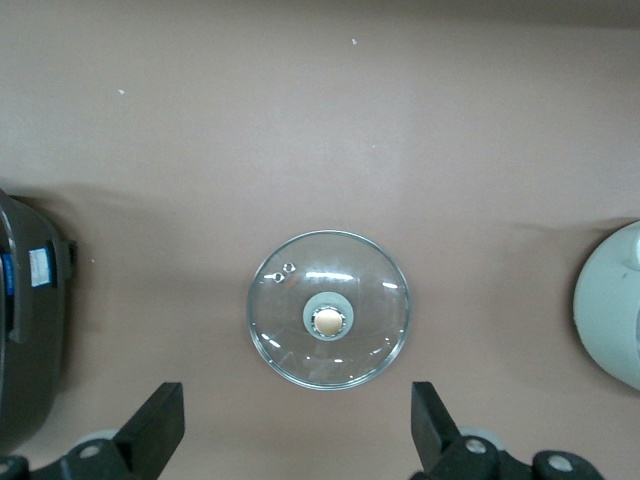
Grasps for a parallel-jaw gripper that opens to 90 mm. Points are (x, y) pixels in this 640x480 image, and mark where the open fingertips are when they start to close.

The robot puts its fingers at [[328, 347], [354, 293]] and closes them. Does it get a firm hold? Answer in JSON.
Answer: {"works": true}

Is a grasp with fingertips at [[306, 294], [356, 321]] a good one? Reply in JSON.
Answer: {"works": true}

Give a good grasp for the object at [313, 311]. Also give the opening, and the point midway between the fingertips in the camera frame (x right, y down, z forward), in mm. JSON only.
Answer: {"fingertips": [[297, 315], [358, 310]], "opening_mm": 89, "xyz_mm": [7, 100, 562]}

